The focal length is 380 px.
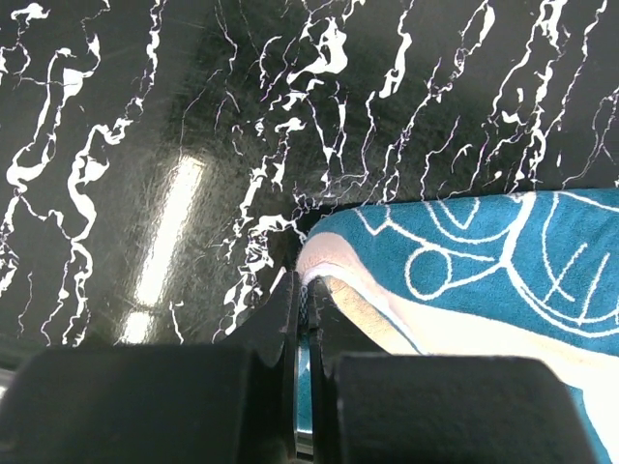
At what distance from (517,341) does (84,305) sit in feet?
1.21

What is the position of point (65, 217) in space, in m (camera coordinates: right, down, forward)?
(-0.182, -0.013, 0.277)

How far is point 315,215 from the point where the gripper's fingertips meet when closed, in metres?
0.16

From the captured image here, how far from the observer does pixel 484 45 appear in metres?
0.30

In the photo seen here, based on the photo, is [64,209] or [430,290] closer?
[64,209]

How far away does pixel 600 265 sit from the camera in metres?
0.34

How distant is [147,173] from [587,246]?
1.233ft

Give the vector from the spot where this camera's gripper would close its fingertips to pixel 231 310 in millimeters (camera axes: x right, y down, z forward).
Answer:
(-63, 42, 159)

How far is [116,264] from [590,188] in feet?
1.35

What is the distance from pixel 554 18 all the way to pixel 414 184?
178 mm

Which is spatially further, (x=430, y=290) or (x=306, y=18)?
(x=430, y=290)

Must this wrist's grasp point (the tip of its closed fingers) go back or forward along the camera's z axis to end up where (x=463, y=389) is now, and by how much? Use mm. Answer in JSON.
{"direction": "back", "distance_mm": 117}

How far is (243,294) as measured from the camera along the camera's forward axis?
0.31 metres

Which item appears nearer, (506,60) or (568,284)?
(506,60)

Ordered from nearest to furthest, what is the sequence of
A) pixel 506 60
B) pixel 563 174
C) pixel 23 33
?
pixel 23 33, pixel 506 60, pixel 563 174

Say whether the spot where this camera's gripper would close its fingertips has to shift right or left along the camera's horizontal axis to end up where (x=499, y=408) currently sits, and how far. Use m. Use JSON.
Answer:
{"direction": "right", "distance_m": 0.018}

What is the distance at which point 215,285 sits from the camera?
0.993 feet

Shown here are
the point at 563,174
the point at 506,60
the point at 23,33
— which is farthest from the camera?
the point at 563,174

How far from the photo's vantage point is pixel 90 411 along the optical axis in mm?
30

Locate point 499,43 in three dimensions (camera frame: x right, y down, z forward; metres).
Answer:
(0.154, -0.157, 0.304)

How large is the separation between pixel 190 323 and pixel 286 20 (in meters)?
0.25

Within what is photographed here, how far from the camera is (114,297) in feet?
0.96

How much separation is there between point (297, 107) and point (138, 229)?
15.3 centimetres

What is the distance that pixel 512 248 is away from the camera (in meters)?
0.33

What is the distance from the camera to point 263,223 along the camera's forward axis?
0.30 metres

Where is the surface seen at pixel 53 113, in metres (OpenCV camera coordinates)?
(-0.182, -0.087, 0.264)

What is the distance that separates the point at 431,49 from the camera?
0.30m
